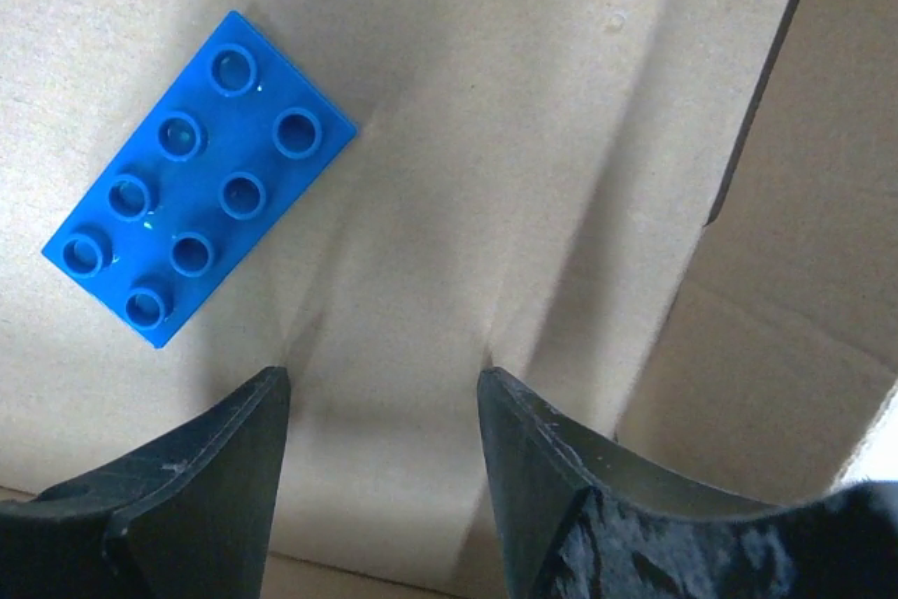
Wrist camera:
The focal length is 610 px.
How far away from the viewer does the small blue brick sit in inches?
4.9
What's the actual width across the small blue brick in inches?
1.3
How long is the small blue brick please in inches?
2.6
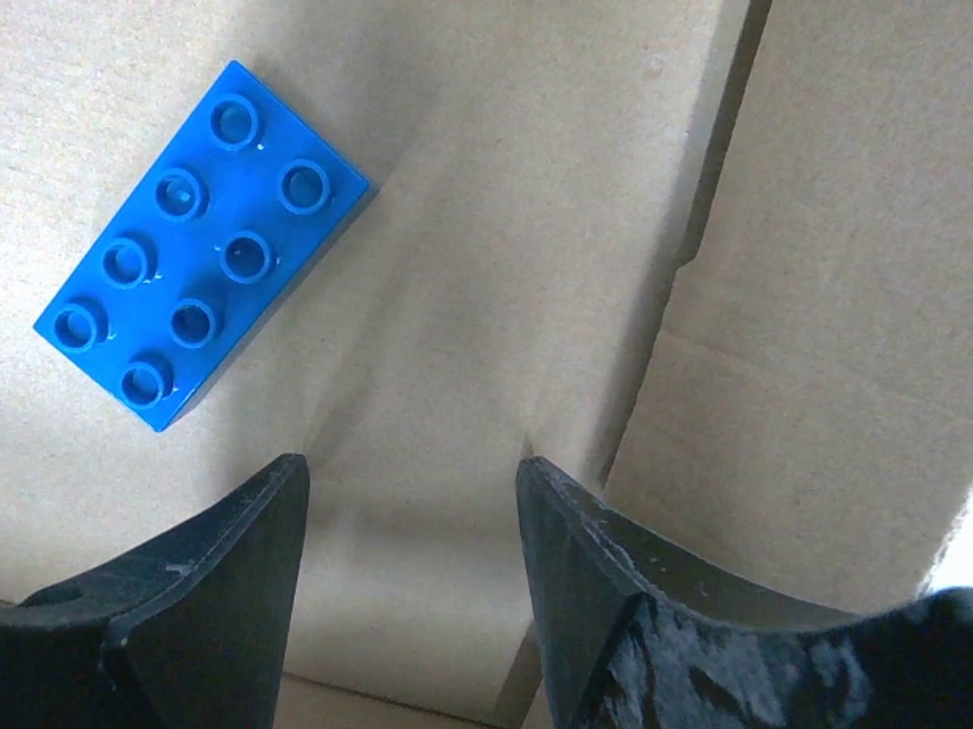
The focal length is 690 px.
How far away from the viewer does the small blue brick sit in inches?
5.0
